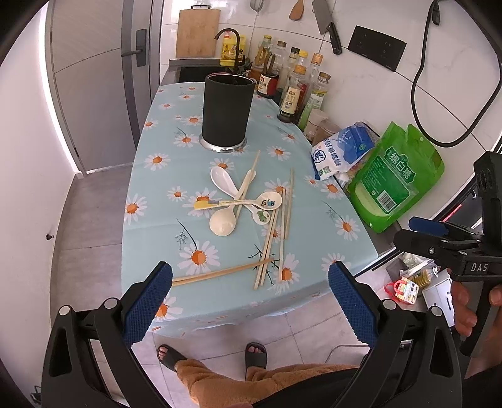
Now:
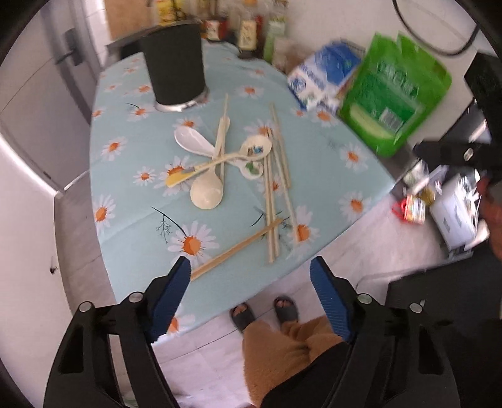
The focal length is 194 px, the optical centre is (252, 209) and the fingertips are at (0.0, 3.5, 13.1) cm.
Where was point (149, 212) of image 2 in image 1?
[173, 222]
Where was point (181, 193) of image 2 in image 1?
[202, 217]
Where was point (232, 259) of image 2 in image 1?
[226, 276]
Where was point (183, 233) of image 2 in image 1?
[195, 246]
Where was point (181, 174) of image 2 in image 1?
[206, 202]
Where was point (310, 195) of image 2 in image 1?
[300, 248]
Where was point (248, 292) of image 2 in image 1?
[231, 305]
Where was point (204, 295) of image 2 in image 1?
[196, 296]
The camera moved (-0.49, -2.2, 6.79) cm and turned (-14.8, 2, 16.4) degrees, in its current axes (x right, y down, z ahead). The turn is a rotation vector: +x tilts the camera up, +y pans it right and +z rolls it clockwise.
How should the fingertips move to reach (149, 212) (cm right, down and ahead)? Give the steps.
In image 1: (173, 222)
Lens distortion: too large to triangulate
Depth: about 23.3 cm
Right of the camera: about -13.6 cm
Down from the camera: about 0.3 cm
Offset = (right, down, depth) - fingertips = (-13.6, 0.3, 23.3) - (0.0, 3.5, 13.1) = (-13.6, -3.2, 10.2) cm
Between the fingers? no
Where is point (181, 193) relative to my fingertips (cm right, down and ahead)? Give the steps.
In image 1: (202, 217)
Lens distortion: too large to triangulate
Depth: about 24.7 cm
Right of the camera: about -9.4 cm
Down from the camera: about -2.1 cm
Offset = (right, down, depth) - fingertips = (-9.4, -2.1, 24.7) - (0.0, 3.5, 13.1) = (-9.4, -5.6, 11.6) cm
Between the fingers? no
